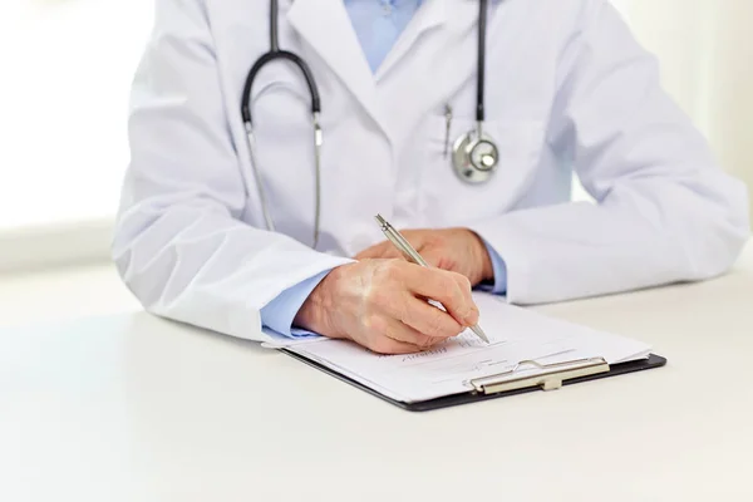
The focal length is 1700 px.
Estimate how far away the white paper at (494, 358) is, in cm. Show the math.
Edge pixels: (287, 347), (650, 351)
Real size: about 29.9 cm
Size in the image = sqrt((650 - 287)^2 + (351 - 347)^2) = 363 px
Distance = focal length * real size / size in the image = 1700 * 29.9 / 363 = 140.0 cm
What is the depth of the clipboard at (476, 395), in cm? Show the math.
Edge pixels: (289, 354), (665, 359)
Real size: about 29.5 cm
Size in the image = sqrt((665 - 289)^2 + (359 - 354)^2) = 376 px
Distance = focal length * real size / size in the image = 1700 * 29.5 / 376 = 133.4 cm
